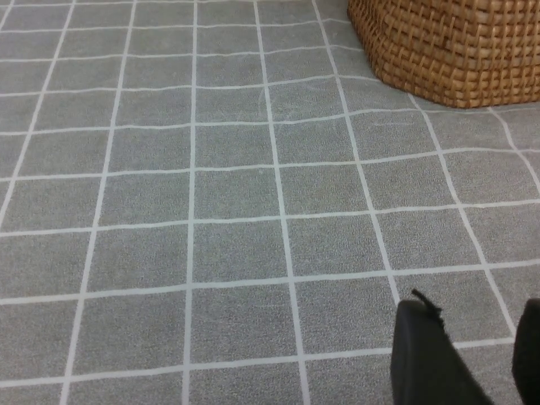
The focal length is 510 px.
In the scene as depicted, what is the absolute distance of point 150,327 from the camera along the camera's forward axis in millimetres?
230

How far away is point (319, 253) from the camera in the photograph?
0.259 m

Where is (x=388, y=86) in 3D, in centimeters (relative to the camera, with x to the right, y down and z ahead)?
(8.3, -8.1, 35.4)

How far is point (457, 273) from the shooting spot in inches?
9.93

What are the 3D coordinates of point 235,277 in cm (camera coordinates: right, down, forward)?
(-1.7, 3.7, 24.9)

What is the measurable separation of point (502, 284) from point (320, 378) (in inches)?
4.09

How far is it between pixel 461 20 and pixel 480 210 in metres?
0.114

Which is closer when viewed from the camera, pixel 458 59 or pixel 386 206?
pixel 386 206

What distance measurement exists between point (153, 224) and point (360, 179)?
0.120 m

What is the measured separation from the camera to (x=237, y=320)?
0.233 meters

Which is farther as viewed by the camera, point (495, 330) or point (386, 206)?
point (386, 206)

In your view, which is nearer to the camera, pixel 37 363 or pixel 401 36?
pixel 37 363

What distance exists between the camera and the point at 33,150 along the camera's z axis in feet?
1.002

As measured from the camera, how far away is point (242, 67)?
36.7 centimetres

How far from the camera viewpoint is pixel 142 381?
214mm

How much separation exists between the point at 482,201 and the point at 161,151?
18.9 centimetres

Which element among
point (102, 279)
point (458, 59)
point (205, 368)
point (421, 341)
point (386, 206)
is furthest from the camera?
point (458, 59)

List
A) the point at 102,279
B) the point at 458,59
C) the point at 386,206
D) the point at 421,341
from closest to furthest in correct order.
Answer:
the point at 421,341
the point at 102,279
the point at 386,206
the point at 458,59

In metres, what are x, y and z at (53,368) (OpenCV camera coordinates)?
(-0.092, 0.070, 0.217)

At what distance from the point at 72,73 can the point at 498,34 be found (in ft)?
0.913

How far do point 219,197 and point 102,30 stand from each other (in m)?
0.200

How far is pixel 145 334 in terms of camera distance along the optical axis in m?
0.228

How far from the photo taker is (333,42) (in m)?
0.392
